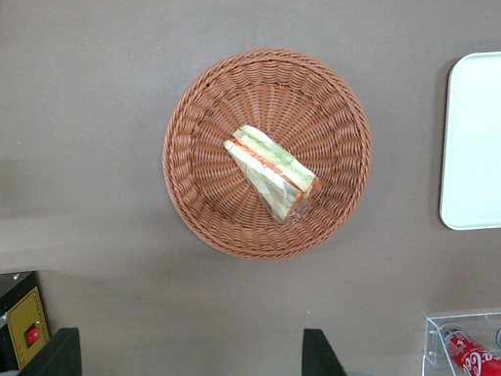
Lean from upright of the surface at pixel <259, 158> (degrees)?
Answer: 40
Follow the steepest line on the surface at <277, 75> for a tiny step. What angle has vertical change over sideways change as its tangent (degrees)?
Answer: 58
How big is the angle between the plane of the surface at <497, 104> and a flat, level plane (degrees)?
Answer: 0
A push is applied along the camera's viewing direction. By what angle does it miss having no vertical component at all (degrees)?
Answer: 79
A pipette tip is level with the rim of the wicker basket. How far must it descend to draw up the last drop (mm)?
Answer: 47
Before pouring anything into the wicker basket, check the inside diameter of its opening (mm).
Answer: 274
